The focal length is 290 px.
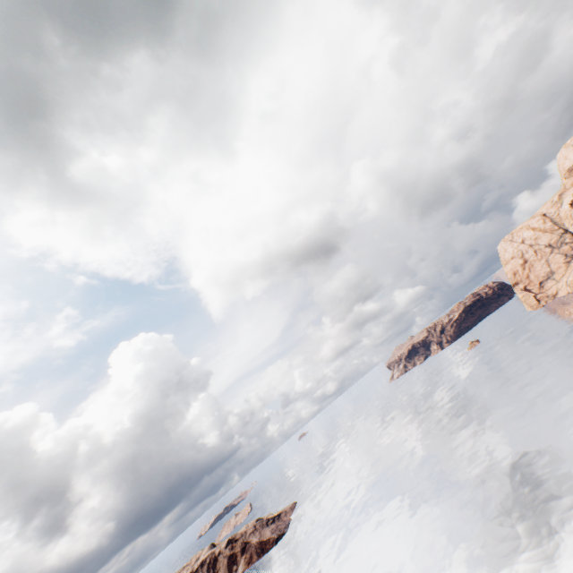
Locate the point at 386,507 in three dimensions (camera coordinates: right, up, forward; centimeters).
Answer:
(2234, -4940, 6412)

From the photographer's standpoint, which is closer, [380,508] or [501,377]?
[380,508]

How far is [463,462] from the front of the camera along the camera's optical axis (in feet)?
189

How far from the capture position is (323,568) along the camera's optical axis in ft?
199

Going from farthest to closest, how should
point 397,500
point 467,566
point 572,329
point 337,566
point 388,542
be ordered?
1. point 572,329
2. point 397,500
3. point 337,566
4. point 388,542
5. point 467,566

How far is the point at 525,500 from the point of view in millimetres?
39438

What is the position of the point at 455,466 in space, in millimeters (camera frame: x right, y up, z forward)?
(34571, -36771, 58688)

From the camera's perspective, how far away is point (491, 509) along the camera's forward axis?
4231 centimetres

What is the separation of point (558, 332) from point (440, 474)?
53417 mm

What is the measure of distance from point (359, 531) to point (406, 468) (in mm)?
19165

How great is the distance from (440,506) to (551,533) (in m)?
21.4

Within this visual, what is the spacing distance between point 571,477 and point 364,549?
39.3 metres

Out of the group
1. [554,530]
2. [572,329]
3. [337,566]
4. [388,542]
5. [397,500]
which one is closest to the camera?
[554,530]

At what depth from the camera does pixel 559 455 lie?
138 ft

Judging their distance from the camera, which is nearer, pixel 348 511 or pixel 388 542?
pixel 388 542

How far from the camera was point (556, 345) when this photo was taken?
72875 mm

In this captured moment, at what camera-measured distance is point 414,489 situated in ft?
205

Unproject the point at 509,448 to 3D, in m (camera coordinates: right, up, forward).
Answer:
(39.81, -28.96, 51.06)

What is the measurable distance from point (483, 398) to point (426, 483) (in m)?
30.0

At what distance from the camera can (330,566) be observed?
59.7m

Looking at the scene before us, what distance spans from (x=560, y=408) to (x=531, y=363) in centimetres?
2815

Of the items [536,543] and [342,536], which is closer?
[536,543]

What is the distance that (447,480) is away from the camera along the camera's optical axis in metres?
56.4
